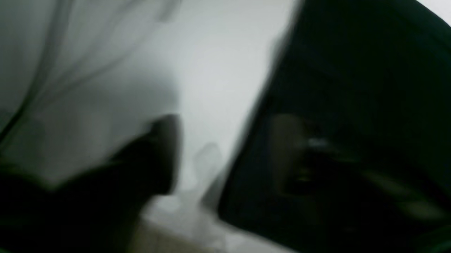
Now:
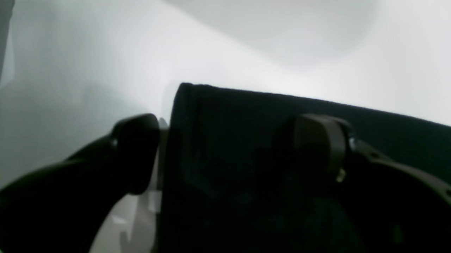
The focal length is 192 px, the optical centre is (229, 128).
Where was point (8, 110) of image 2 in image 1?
out of view
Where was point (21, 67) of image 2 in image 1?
out of view
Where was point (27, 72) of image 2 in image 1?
out of view
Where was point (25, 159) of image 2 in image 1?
out of view
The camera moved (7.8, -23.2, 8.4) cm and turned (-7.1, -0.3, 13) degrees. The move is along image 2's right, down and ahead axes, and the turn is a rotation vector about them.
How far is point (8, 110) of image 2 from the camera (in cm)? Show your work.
In image 1: out of view, so can't triangulate
Depth by eye ≈ 11.3 cm
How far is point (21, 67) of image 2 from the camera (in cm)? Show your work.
In image 1: out of view, so can't triangulate
Depth by eye ≈ 11.2 cm
